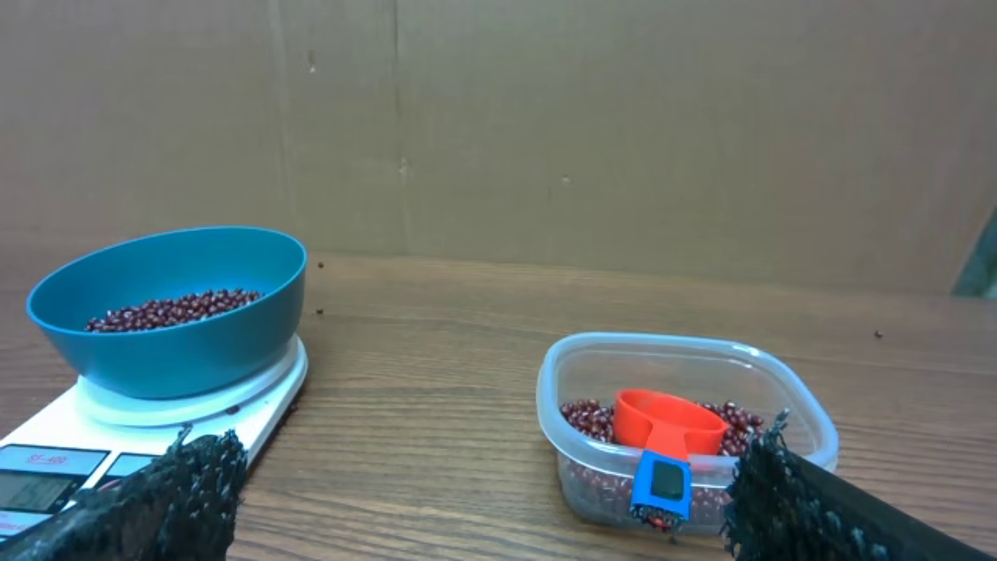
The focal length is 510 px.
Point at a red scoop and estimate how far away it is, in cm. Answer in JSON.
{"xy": [662, 426], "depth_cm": 26.1}
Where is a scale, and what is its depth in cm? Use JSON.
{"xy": [95, 437], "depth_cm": 31.2}
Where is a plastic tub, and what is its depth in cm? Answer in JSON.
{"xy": [714, 371], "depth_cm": 34.1}
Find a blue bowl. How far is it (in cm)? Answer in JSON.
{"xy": [184, 359], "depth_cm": 29.8}
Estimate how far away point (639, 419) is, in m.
0.281
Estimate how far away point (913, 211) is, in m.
0.554
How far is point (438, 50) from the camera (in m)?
0.534
